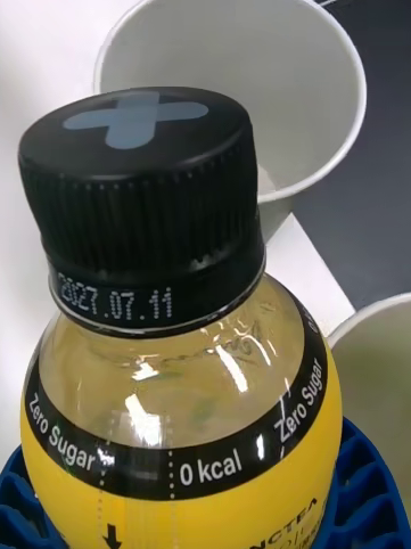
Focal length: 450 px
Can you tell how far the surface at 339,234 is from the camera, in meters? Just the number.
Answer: 1.323
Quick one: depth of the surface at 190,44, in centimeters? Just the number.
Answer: 41.5
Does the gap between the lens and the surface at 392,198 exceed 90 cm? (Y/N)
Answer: Y
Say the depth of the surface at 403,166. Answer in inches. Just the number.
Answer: 54.7
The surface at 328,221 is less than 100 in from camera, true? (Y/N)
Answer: Y
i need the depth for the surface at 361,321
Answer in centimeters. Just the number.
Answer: 28.8
